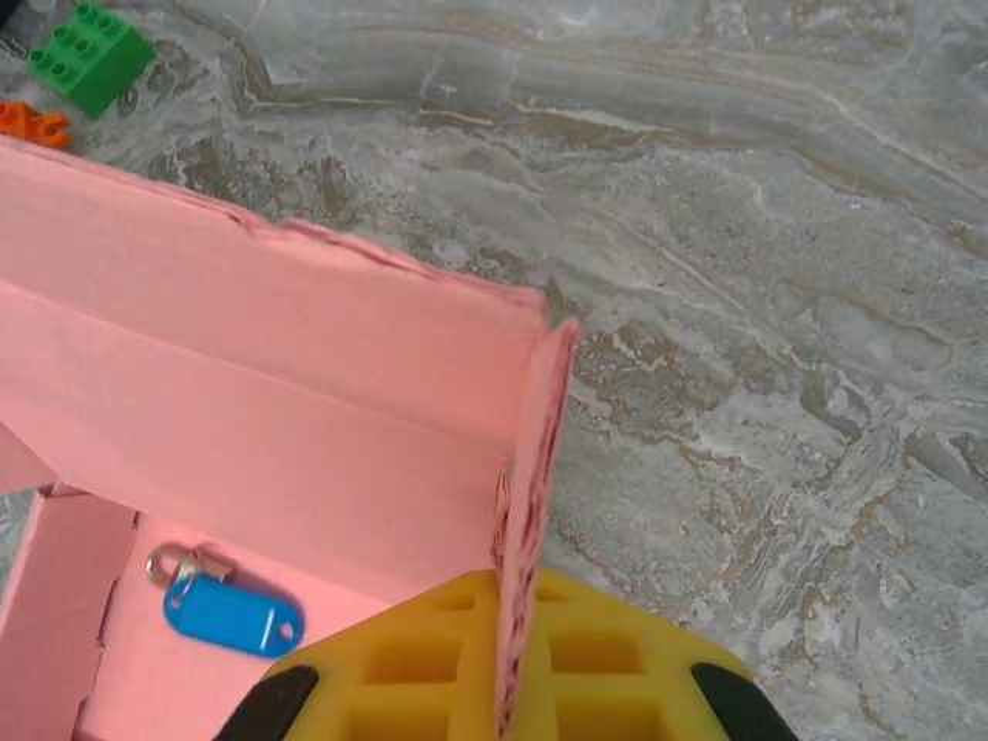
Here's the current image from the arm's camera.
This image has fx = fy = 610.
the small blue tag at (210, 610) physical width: 0.019 m
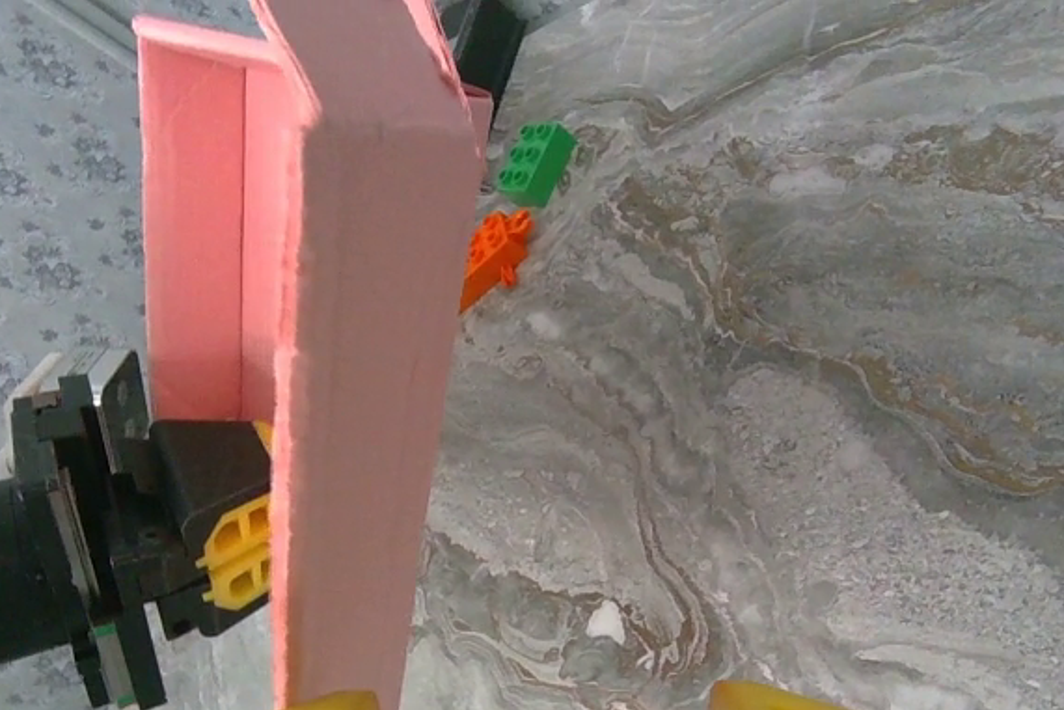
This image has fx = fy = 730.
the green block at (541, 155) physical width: 0.036 m
